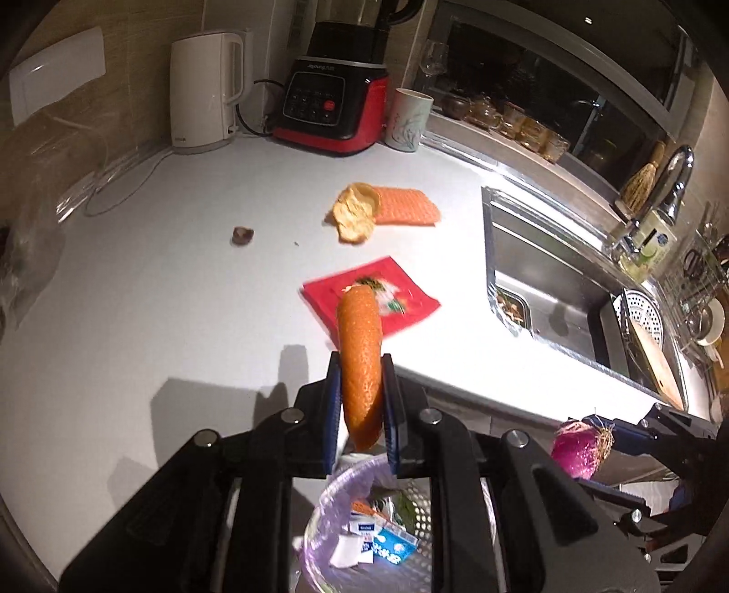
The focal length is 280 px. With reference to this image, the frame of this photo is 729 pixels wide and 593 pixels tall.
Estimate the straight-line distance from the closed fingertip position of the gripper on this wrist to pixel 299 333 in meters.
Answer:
0.129

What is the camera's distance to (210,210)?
0.334 meters

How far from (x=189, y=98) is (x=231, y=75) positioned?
8.9 centimetres

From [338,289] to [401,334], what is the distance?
2.93 inches

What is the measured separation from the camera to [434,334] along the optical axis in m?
0.275

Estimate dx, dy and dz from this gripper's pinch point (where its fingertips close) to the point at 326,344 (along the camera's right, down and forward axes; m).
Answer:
(-0.029, 0.007, 0.115)

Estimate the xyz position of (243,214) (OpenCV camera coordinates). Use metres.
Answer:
(-0.153, -0.109, 0.339)

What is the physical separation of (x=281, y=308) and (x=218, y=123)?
0.434m

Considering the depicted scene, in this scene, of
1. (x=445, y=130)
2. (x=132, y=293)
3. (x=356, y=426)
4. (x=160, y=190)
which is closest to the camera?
(x=356, y=426)

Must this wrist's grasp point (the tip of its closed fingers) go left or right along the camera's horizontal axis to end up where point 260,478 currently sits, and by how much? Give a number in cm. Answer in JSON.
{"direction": "left", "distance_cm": 2.3}

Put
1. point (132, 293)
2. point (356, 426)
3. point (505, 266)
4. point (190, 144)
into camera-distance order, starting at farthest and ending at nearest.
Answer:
point (505, 266) → point (190, 144) → point (132, 293) → point (356, 426)

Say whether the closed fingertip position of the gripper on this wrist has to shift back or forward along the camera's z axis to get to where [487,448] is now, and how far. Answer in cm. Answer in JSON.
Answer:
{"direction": "back", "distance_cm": 6.5}

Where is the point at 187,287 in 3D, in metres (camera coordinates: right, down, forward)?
(-0.178, -0.010, 0.253)

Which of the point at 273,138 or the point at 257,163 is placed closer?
the point at 257,163

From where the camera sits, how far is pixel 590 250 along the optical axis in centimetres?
53.2

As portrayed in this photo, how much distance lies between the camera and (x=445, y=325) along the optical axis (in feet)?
0.932

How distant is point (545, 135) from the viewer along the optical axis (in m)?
0.558

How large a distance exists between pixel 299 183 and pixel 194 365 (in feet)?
1.031

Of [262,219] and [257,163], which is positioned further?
[257,163]

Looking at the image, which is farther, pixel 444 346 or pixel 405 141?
pixel 405 141

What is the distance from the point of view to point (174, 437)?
16.4 cm

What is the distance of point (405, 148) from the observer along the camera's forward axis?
1.842 ft

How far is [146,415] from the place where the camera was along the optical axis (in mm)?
167

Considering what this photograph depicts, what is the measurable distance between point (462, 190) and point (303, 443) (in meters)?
0.547

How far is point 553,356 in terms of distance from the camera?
286 mm

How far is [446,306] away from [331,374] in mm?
229

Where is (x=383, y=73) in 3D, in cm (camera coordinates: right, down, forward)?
(4.8, -44.7, 43.0)
